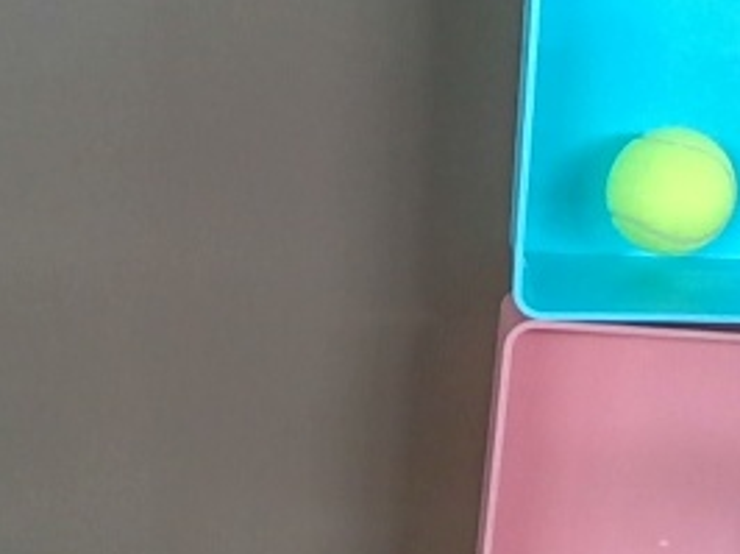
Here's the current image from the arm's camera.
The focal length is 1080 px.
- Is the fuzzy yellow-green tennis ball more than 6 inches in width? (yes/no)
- No.
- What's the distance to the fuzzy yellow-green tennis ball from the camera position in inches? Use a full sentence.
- The estimated depth of the fuzzy yellow-green tennis ball from the camera is 21.3 inches.
